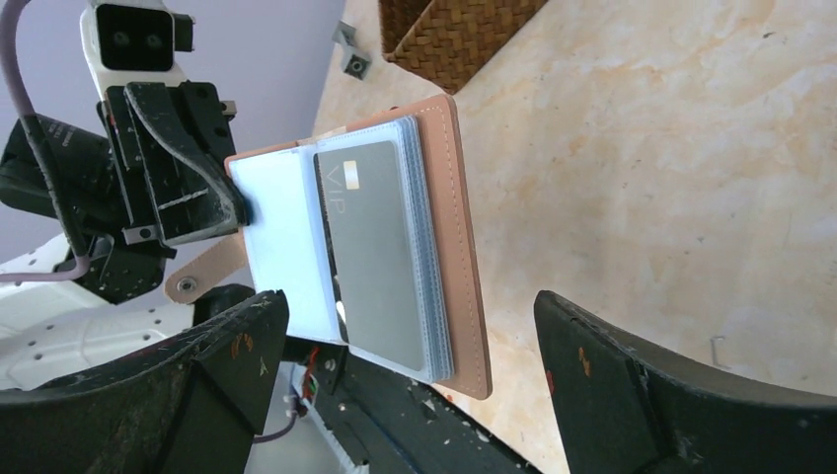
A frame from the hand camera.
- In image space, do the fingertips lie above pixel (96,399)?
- Yes.
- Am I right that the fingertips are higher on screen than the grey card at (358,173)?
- No.
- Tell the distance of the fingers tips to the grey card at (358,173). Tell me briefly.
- Close to 2.0 inches.
